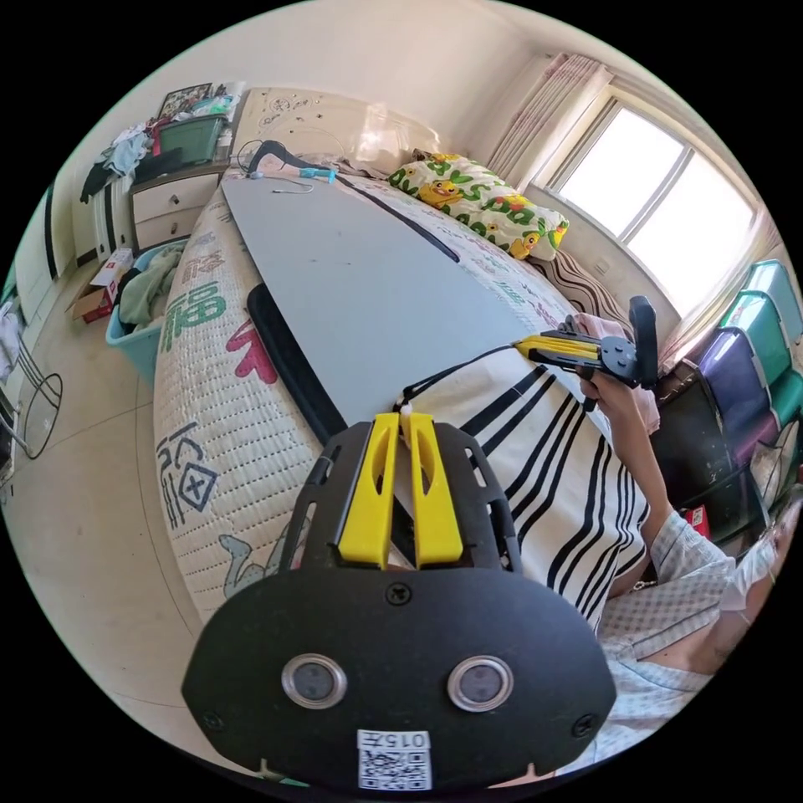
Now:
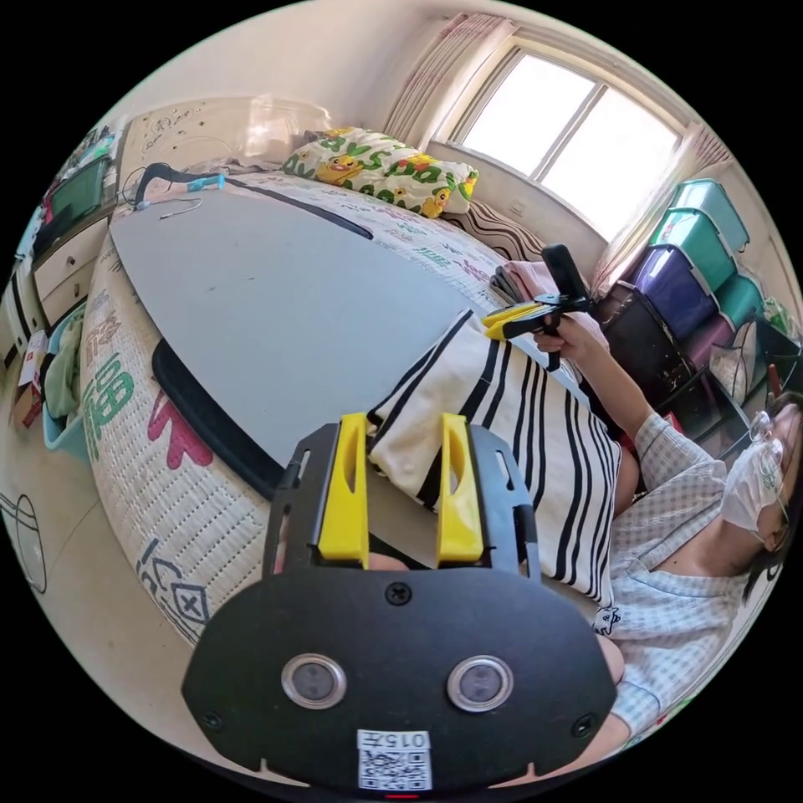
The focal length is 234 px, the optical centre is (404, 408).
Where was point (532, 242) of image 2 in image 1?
[608, 303]
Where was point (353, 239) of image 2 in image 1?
[440, 258]
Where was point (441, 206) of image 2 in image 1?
[528, 249]
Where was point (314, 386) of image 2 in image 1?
[378, 357]
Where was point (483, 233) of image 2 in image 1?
[564, 284]
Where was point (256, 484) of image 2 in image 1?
[305, 411]
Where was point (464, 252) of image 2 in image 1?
[540, 296]
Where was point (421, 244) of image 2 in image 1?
[502, 279]
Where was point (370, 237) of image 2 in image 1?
[457, 261]
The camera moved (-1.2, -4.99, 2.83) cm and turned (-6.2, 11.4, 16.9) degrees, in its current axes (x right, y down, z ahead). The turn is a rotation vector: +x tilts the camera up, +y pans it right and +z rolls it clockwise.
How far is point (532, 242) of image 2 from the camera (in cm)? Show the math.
In image 1: (608, 303)
Lens distortion: too large to triangulate
Depth by eye ≈ 134.5 cm
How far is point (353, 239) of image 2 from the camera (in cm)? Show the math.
In image 1: (440, 258)
Lens distortion: too large to triangulate
Depth by eye ≈ 52.4 cm
